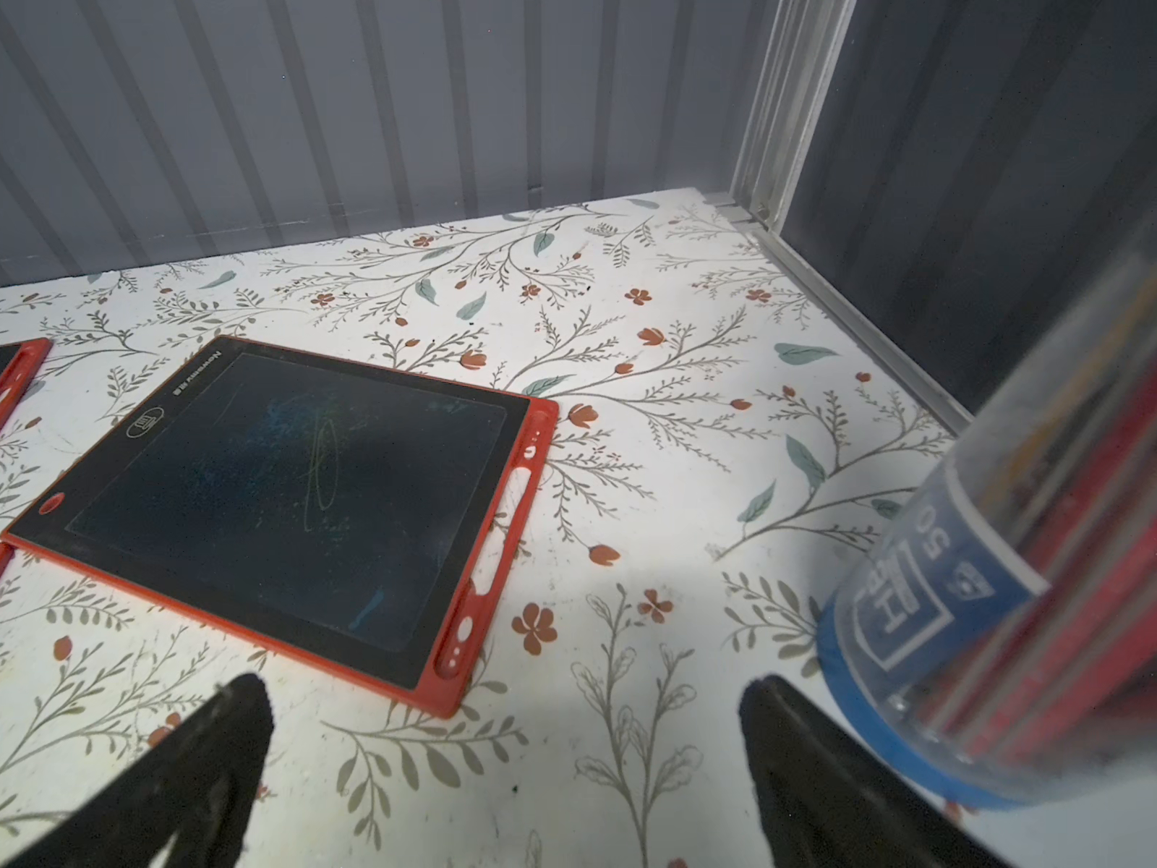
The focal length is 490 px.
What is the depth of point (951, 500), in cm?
11.4
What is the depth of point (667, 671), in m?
0.168
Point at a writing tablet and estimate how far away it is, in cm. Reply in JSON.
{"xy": [286, 498], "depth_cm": 22.1}
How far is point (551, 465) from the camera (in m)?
0.229
